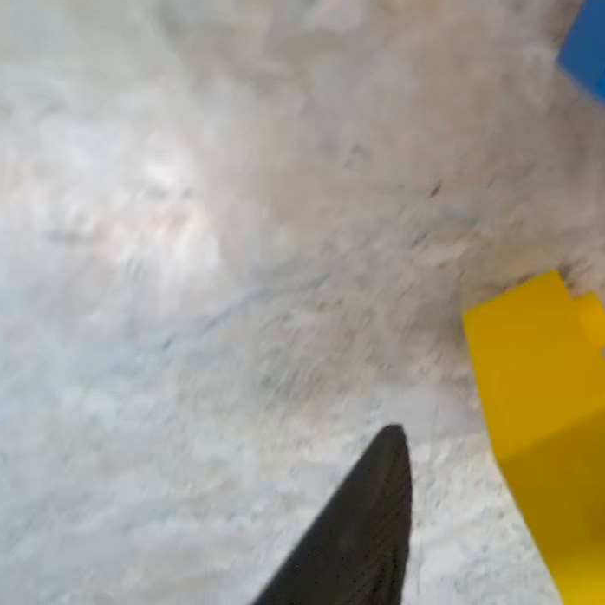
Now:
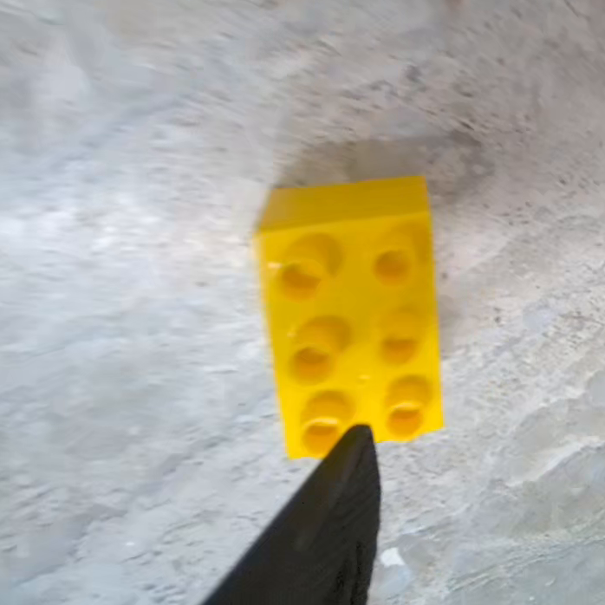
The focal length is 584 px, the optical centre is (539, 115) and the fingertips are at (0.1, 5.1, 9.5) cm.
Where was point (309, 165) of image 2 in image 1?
[438, 356]
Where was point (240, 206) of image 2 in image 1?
[355, 394]
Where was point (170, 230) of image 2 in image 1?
[275, 414]
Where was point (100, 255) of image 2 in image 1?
[194, 438]
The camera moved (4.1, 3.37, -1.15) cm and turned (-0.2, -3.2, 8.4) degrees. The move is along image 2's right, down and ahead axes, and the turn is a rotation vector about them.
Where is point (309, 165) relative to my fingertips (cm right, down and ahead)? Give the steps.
Same point in image 1: (438, 356)
Lens distortion: small
Without the rotation = (438, 356) rotated by (0.2, 3.2, -8.4) degrees = (507, 362)
Parallax in x = 507 - 309 = 198 px
Pixels from centre = 507 - 539 = -32 px
Depth = (focal length * move right - pixels from centre * move ahead) / parallax = (584 * 4.1 - (-32) * (-1.15)) / 198 = (2394.4 - 36.8) / 198 = 2357.6 / 198 = 11.9 cm
Right of the camera = (x - centre x) * depth / focal length = (309 - 539) * 11.9 / 584 = -4.7 cm
Down from the camera = (y - centre y) * depth / focal length = (165 - 115) * 11.9 / 584 = 1.0 cm
From the fingertips = (right, down, depth) - fingertips = (-4.7, 1.0, 11.9) - (0.1, 5.1, 9.5) = (-4.8, -4.1, 2.4) cm
Is that point where the fingertips would close? no
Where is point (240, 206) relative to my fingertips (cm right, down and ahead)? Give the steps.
Same point in image 1: (355, 394)
Lens distortion: small
Without the rotation = (355, 394) rotated by (0.2, 3.2, -8.4) degrees = (432, 409)
Parallax in y = 409 - 206 = 203 px
Pixels from centre = 409 - 115 = 294 px
Depth = (focal length * move down - pixels from centre * move ahead) / parallax = (584 * 3.37 - 294 * (-1.15)) / 203 = (1968.08 - (-338.1)) / 203 = 2306.18 / 203 = 11.4 cm
Right of the camera = (x - centre x) * depth / focal length = (240 - 539) * 11.4 / 584 = -5.8 cm
Down from the camera = (y - centre y) * depth / focal length = (206 - 115) * 11.4 / 584 = 1.8 cm
From the fingertips = (right, down, depth) - fingertips = (-5.8, 1.8, 11.4) - (0.1, 5.1, 9.5) = (-5.9, -3.3, 1.9) cm
Is that point where the fingertips would close? no
